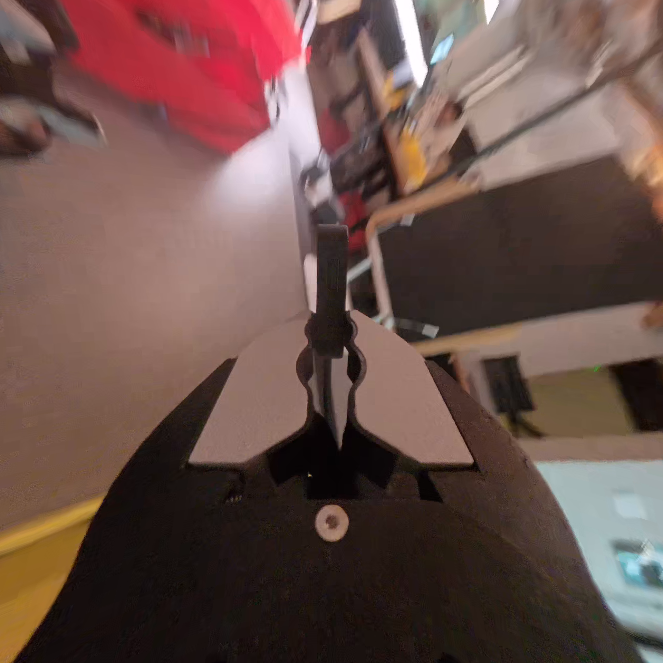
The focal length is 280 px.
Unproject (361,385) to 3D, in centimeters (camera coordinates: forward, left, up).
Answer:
(8.5, -0.9, -1.7)

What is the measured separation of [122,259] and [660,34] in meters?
4.27

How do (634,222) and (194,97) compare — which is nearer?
(194,97)

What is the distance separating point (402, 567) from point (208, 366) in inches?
15.22

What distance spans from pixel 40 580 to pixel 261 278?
0.43m

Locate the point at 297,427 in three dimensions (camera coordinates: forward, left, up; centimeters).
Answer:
(7.2, 0.9, -2.5)

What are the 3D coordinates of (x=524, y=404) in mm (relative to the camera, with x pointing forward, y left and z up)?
(2059, -1428, -543)

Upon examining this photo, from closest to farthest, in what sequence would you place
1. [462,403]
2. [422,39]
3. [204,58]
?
[462,403]
[204,58]
[422,39]

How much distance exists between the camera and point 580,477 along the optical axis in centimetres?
339.0

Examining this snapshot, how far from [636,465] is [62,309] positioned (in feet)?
16.24

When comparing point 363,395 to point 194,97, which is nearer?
point 363,395

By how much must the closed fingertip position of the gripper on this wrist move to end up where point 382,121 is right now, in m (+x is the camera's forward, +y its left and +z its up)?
(0.694, -0.155, 0.624)

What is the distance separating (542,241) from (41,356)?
0.69 metres

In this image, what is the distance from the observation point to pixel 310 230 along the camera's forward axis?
28.23 inches

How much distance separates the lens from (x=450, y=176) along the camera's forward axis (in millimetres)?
1525

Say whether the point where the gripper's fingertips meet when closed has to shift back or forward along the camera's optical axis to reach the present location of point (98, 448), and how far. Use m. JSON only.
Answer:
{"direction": "forward", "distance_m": 0.125}

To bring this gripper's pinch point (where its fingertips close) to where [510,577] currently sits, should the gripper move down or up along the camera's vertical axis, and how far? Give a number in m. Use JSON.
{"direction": "down", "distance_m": 0.047}

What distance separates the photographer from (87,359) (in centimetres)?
28.2

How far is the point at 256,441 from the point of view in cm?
6.8

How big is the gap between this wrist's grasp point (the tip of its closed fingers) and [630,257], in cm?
55.5

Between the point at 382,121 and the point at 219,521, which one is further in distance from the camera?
the point at 382,121

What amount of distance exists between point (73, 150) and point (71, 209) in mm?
79

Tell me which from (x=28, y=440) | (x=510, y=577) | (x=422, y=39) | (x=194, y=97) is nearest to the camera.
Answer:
(x=510, y=577)

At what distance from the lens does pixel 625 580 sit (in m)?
3.05

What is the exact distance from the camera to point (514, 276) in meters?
0.48

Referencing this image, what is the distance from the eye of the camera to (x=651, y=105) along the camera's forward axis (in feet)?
11.24

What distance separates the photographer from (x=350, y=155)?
10.242 ft
